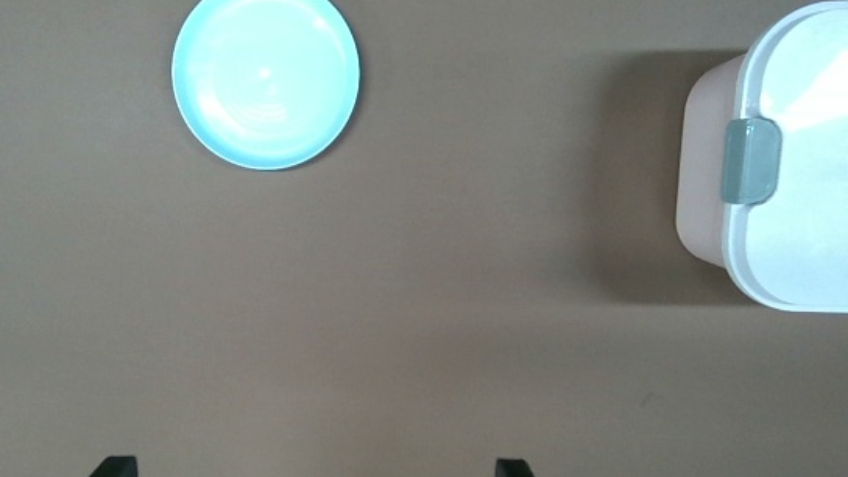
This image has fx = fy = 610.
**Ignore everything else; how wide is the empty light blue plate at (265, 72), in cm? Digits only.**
18.6

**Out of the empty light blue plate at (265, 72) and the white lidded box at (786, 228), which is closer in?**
white lidded box

